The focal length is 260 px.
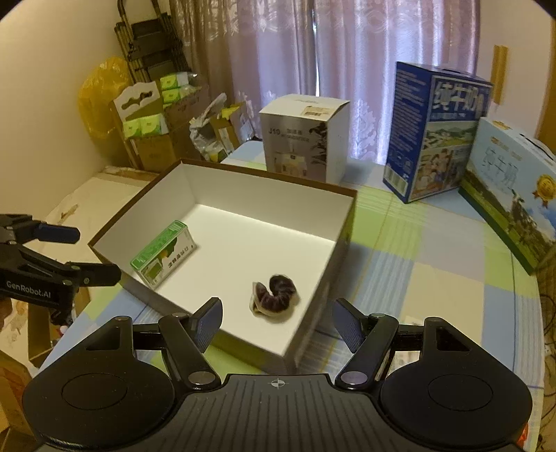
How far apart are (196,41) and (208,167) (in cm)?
163.0

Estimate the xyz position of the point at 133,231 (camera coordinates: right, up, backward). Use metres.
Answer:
(-0.255, 0.018, -0.411)

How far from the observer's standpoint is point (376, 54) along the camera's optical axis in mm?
1019

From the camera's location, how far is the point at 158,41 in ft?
4.232

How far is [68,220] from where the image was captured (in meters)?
1.073

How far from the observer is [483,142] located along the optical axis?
15.32 inches

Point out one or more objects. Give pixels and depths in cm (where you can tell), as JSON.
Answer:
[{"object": "milk box", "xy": [511, 195]}, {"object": "tall blue carton", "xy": [434, 136], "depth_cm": 39.2}, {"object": "green packet", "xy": [163, 259], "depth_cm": 40.2}, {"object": "grey-white carton", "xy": [302, 139], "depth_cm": 43.1}]

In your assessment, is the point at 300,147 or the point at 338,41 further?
the point at 338,41

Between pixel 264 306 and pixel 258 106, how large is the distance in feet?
5.129

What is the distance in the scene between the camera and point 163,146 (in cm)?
109.1

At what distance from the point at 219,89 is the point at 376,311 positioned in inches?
69.73

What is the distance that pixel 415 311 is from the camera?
340 mm

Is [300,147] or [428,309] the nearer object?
[428,309]

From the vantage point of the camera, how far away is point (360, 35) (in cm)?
98.1

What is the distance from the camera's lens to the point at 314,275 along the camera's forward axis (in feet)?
1.315

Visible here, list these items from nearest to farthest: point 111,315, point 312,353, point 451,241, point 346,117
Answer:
1. point 312,353
2. point 111,315
3. point 451,241
4. point 346,117

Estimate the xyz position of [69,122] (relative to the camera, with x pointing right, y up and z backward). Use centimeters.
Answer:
(-125.3, 71.3, -106.2)

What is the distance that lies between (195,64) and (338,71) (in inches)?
41.73
